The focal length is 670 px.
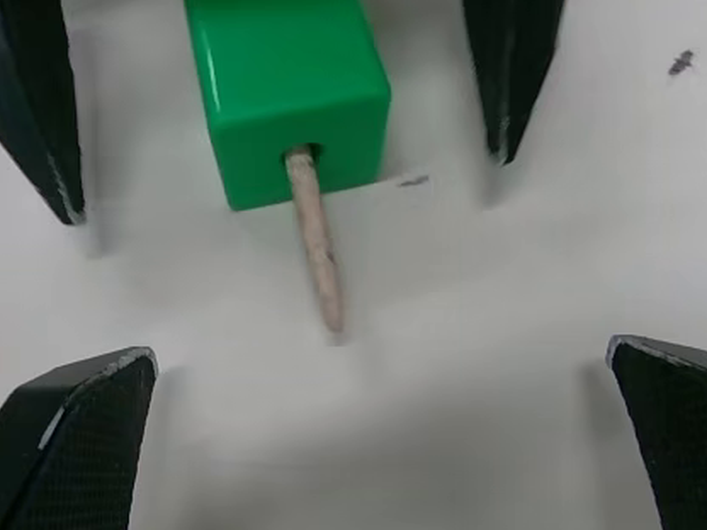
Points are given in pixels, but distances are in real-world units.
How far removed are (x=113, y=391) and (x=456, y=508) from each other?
0.06m

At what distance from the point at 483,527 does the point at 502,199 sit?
0.06 meters

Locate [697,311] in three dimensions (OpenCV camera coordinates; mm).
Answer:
(61, 8, 120)

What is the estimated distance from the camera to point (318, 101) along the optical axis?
0.10 metres

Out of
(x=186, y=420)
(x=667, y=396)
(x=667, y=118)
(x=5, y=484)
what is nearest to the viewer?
(x=5, y=484)

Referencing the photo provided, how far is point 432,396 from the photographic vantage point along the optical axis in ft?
0.37

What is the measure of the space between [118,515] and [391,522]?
1.75 inches

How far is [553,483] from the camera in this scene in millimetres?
107

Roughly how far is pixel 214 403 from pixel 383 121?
5.5cm

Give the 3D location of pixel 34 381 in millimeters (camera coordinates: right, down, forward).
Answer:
(-37, 14, 75)

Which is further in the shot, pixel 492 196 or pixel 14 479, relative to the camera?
pixel 492 196

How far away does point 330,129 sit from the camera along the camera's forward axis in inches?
4.34

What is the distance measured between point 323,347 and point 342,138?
3.6 centimetres

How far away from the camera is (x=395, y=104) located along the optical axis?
0.436ft

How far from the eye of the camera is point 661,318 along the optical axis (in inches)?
4.68

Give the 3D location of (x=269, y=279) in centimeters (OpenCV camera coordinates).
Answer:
(-1.5, 0.3, 12.0)

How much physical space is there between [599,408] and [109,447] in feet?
0.26

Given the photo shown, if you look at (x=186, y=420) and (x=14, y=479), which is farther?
(x=186, y=420)

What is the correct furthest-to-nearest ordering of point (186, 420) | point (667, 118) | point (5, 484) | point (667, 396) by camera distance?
point (667, 118), point (186, 420), point (667, 396), point (5, 484)

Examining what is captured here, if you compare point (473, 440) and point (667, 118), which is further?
point (667, 118)

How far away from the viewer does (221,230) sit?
0.12 m

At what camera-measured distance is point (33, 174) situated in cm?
10.4

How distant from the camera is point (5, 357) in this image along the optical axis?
0.372 ft
